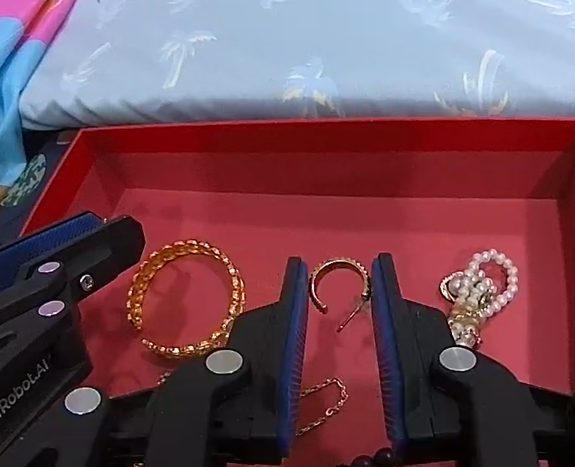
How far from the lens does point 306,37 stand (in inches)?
9.41

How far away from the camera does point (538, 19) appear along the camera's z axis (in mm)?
197

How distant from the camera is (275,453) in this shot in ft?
0.229

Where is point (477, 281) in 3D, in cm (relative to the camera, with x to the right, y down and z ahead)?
(7.1, 2.0, 16.5)

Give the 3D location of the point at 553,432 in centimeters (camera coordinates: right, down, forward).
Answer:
(4.2, 3.5, 6.3)

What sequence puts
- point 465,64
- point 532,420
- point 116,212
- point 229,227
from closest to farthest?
point 532,420 → point 465,64 → point 229,227 → point 116,212

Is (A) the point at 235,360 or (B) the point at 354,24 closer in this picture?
(A) the point at 235,360

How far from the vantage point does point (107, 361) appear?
202mm

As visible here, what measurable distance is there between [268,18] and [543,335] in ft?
0.751

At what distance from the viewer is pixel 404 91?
197 mm

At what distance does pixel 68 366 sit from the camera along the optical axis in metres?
0.095

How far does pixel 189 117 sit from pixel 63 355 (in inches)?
6.99

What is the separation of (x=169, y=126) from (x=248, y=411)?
162mm

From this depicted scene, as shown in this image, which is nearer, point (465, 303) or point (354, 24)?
point (465, 303)

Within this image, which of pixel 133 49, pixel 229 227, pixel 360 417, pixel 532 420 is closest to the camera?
pixel 532 420

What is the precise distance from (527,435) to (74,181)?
225 millimetres

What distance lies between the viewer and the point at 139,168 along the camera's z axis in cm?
23.9

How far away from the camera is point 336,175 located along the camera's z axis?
0.665ft

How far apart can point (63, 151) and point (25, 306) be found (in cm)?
25.1

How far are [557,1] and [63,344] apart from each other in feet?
0.882

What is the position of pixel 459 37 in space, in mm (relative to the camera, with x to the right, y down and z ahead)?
(85, -96, 205)

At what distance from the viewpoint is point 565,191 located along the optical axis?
0.171 m

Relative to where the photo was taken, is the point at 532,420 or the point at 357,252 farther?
the point at 357,252
